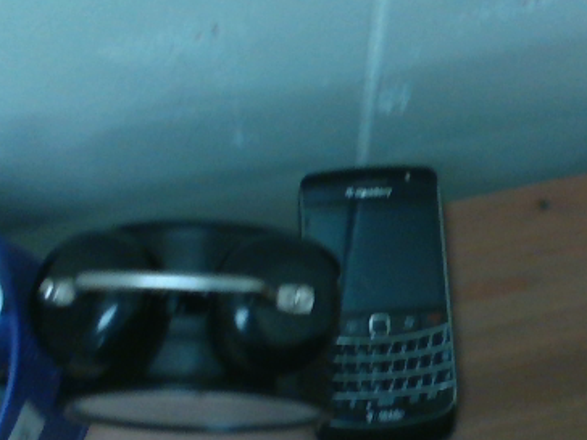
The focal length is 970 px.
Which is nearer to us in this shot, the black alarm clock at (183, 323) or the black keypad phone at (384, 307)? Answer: The black alarm clock.
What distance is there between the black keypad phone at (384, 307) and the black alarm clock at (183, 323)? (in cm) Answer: 11.1 centimeters.
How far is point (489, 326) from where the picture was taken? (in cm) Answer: 40.7 centimeters.
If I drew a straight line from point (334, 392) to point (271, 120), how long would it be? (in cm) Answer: 11.1 centimeters.
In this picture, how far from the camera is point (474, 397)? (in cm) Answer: 40.0 centimeters.
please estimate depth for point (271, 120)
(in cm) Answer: 37.1 centimeters.
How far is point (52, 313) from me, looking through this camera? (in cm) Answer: 29.6 centimeters.
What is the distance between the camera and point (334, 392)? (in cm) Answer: 38.9 centimeters.
